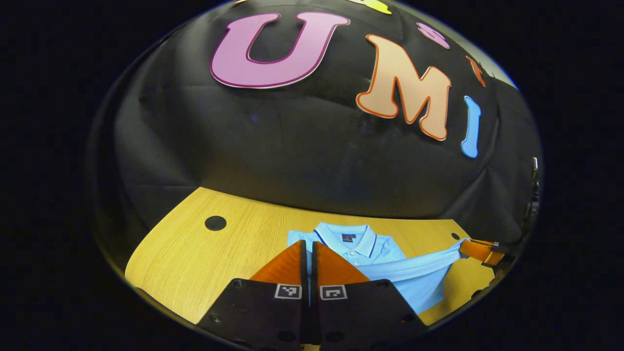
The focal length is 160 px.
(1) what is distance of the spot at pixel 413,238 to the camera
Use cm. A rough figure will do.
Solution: 35 cm
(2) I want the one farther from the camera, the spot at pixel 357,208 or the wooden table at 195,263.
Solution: the spot at pixel 357,208
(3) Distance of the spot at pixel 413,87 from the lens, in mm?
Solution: 268 mm
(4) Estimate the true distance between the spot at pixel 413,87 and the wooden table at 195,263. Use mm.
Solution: 637 mm
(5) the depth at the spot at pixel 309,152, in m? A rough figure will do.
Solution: 0.35 m
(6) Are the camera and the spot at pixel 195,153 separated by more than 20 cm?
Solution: yes
